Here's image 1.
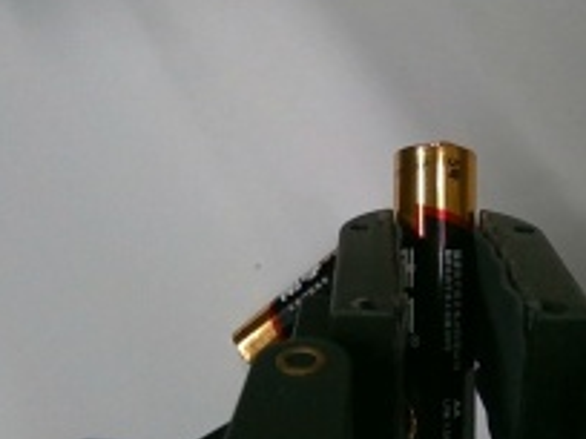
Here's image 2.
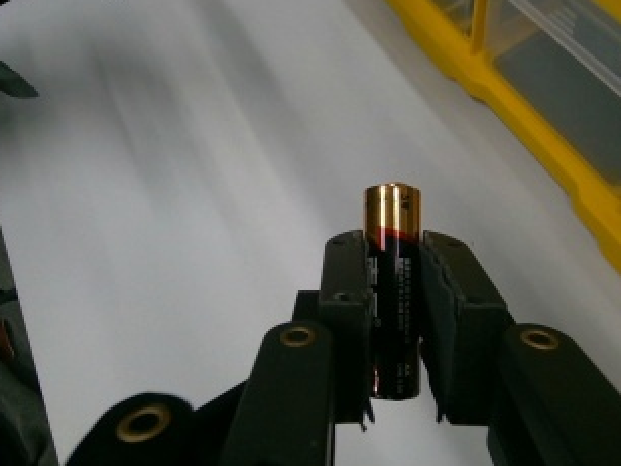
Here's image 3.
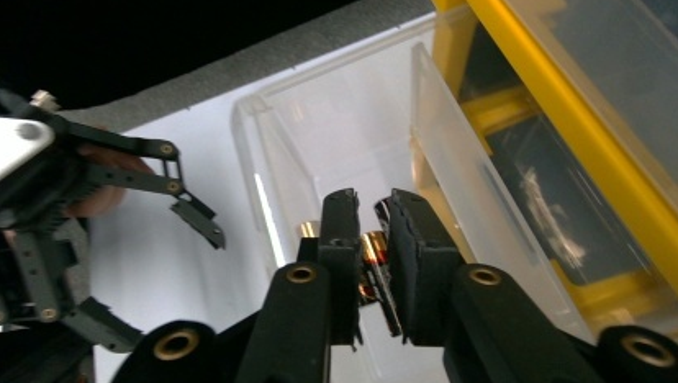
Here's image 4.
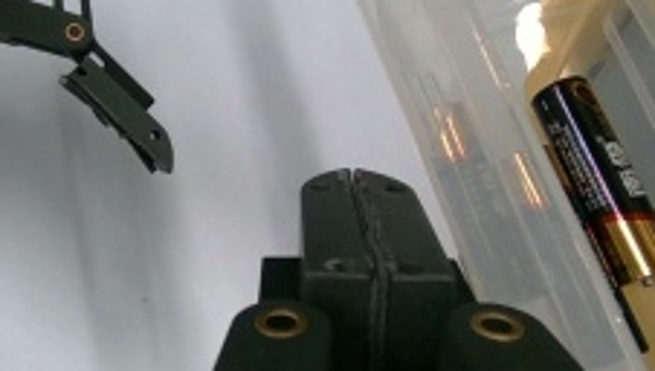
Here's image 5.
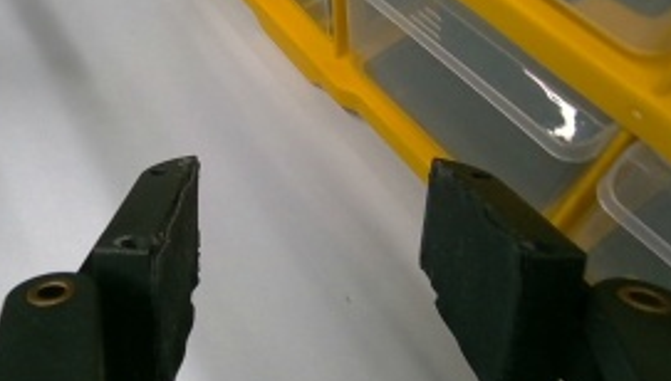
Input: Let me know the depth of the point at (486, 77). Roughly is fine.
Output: 16 centimeters from the camera.
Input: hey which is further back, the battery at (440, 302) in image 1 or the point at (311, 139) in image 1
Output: My answer is the point at (311, 139) in image 1.
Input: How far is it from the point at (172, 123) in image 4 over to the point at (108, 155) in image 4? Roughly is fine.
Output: Roughly 3 centimeters in a straight line.
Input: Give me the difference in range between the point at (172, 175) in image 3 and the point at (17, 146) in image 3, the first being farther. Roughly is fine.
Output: It's 20 centimeters farther away.
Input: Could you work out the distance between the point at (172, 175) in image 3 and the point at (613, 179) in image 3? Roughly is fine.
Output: Around 36 centimeters.
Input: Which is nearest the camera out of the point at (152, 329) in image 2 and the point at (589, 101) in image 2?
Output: The point at (589, 101) in image 2 is closer to the camera.
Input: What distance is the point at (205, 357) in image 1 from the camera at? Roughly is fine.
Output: Estimated at 18 centimeters.
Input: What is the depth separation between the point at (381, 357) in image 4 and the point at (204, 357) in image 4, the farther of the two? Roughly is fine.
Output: Roughly 18 centimeters.
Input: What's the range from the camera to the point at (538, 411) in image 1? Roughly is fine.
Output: Depth: 7 centimeters.
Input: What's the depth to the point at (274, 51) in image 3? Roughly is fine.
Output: It's 119 centimeters away.
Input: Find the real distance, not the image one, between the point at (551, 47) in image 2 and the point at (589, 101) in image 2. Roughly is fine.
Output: I get 3 centimeters.
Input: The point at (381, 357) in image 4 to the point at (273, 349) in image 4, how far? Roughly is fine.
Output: Looks like 2 centimeters.
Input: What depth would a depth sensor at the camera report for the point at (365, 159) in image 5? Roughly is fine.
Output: That's 26 centimeters.
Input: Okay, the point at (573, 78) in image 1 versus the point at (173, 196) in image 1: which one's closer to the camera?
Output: It's the point at (573, 78) in image 1.
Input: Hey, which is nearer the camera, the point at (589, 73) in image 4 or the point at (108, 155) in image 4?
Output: The point at (589, 73) in image 4, I think.
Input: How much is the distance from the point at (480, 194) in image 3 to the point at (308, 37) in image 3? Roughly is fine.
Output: Roughly 115 centimeters.
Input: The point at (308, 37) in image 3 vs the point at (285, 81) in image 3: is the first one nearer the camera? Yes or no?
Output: No
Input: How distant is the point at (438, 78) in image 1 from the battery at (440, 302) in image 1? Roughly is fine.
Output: 11 centimeters or so.
